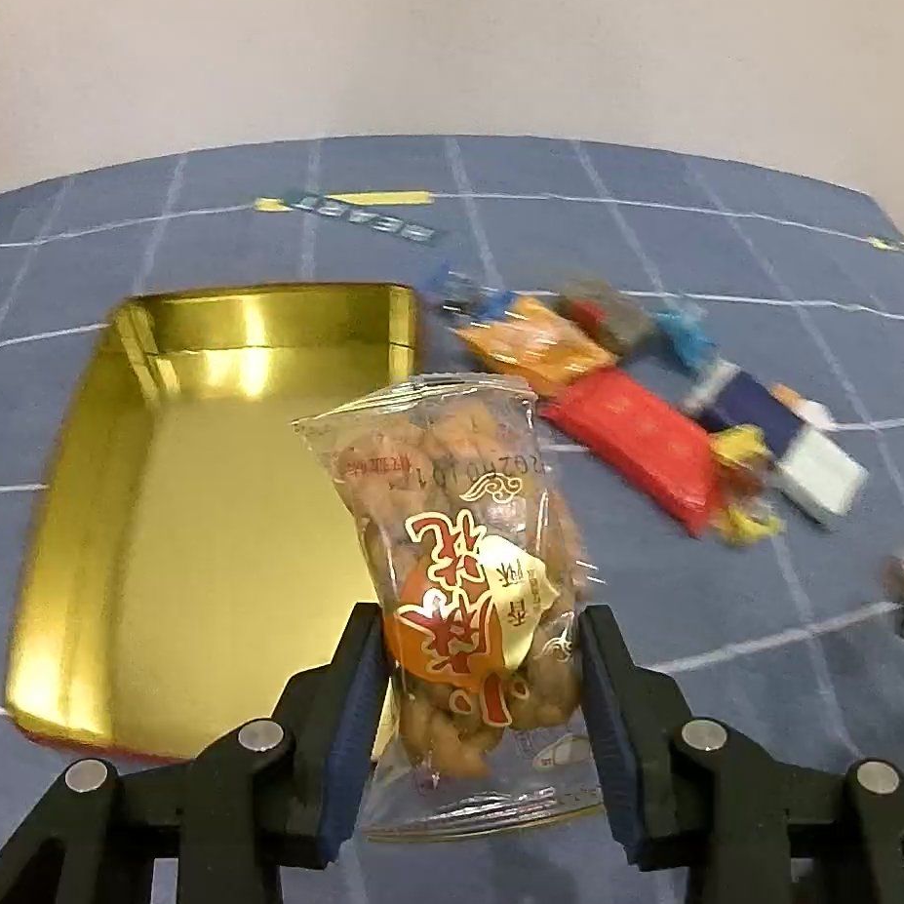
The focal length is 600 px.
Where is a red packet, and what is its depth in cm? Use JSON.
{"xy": [624, 424], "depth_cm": 32.1}
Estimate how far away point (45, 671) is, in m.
0.19
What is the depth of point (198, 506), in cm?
27.5
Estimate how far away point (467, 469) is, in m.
0.12
